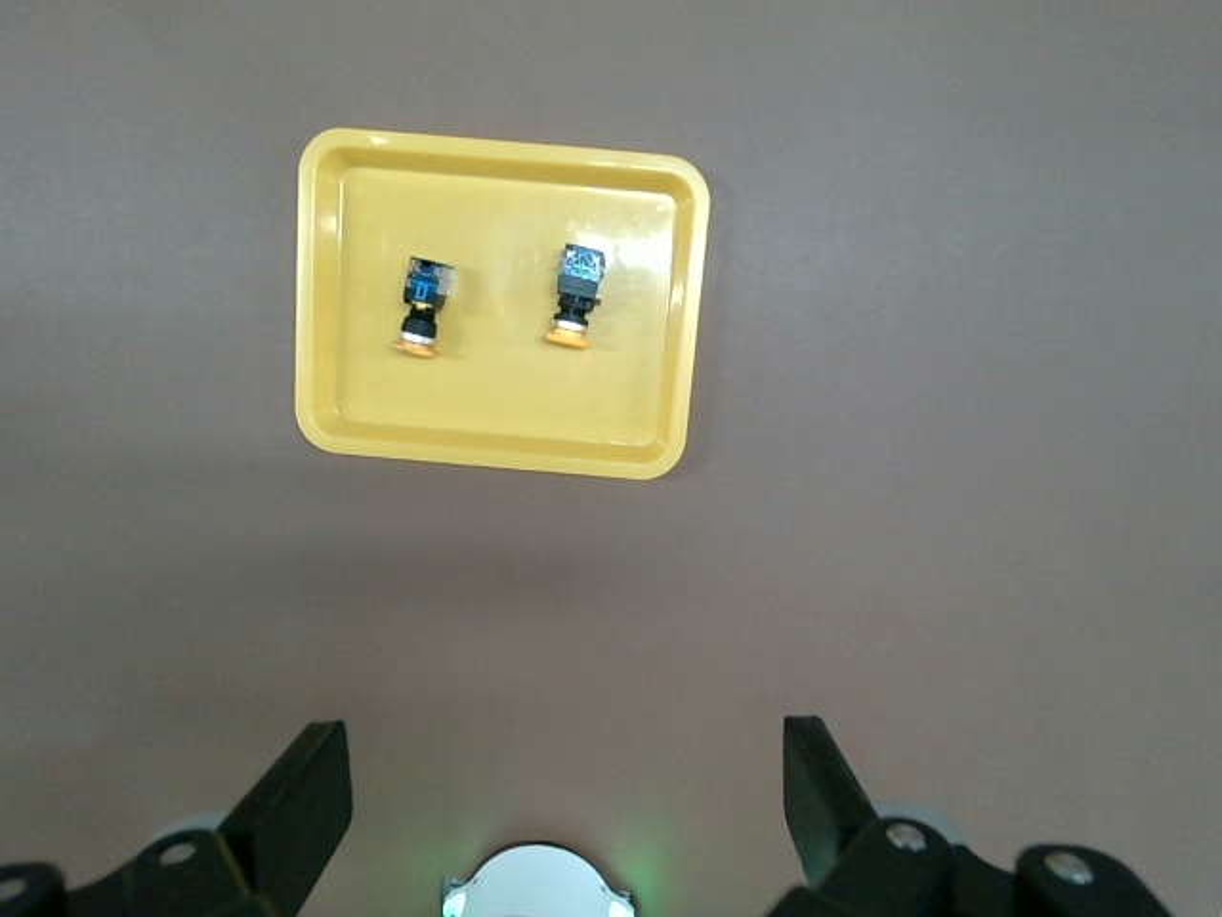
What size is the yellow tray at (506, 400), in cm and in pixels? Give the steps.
Actual size: about 33.1 cm
Opposite edges: (297, 287), (695, 320)
Size in pixels = sqrt((695 - 297)^2 + (320 - 287)^2) = 399 px
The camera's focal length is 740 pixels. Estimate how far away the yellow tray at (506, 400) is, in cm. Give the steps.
Distance from the camera = focal length * actual size / size in pixels = 740 * 33.1 / 399 = 61.4 cm
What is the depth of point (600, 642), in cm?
68.4
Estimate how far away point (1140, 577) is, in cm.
66.3
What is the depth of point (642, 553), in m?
0.669
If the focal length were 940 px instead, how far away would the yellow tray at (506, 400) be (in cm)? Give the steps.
Distance from the camera = focal length * actual size / size in pixels = 940 * 33.1 / 399 = 78.0 cm
